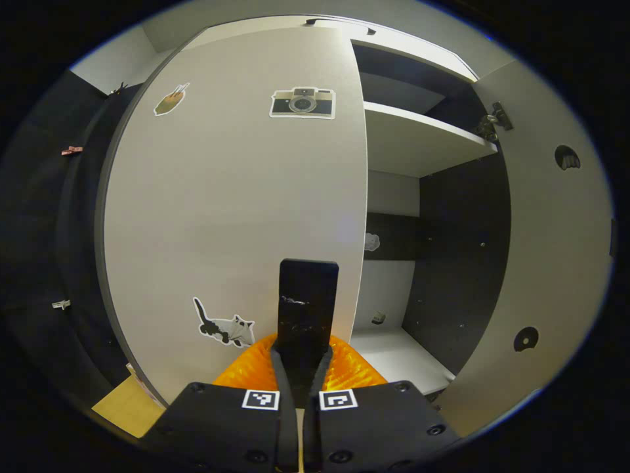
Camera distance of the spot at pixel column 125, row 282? Approx. 13 centimeters.
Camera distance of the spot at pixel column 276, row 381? Approx. 7 centimeters.
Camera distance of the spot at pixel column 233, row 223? Approx. 14 centimeters.
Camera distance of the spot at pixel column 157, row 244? Approx. 14 centimeters.
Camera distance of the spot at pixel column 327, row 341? Approx. 11 centimeters.
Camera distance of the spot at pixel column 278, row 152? Approx. 15 centimeters.
